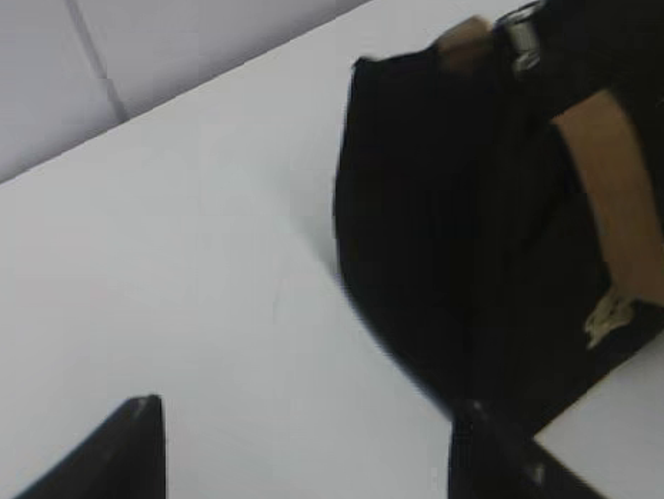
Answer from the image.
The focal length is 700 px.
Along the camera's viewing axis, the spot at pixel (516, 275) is 0.269 m out.
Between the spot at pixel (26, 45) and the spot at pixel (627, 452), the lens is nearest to the spot at pixel (627, 452).
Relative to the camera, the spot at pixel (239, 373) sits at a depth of 0.395 m.
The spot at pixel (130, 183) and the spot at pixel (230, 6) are 0.163 m apart.
